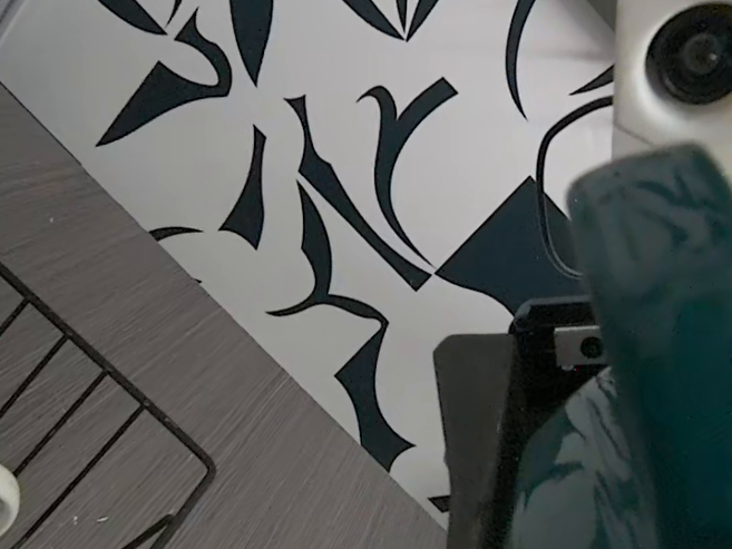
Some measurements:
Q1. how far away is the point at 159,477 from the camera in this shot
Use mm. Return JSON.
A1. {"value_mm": 566}

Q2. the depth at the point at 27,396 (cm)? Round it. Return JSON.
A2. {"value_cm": 54}

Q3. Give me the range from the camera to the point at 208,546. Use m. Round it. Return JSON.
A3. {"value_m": 0.54}

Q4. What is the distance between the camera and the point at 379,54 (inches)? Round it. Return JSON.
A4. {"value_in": 28}

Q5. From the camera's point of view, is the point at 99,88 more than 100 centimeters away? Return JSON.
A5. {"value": false}

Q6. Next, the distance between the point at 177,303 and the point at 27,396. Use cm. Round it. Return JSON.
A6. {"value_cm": 22}

